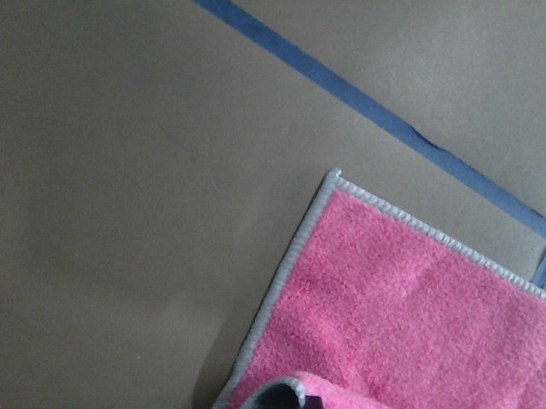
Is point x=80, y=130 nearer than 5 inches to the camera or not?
No.
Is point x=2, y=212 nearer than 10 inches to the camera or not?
Yes.
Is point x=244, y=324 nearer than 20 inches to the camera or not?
Yes.
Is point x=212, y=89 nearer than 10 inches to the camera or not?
Yes.
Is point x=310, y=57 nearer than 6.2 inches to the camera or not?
No.
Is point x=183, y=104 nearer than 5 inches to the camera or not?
No.
